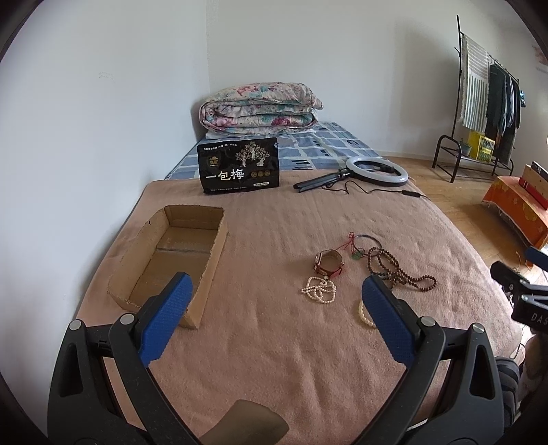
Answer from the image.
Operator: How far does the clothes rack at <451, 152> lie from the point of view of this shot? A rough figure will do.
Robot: 140 centimeters
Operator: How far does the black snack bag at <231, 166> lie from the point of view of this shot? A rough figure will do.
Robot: 59 centimeters
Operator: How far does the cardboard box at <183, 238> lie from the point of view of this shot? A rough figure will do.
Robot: 44 centimeters
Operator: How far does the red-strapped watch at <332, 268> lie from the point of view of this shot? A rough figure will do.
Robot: 38 centimeters
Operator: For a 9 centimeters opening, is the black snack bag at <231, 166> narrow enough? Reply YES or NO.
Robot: NO
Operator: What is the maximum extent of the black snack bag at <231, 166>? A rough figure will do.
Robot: 23 centimeters
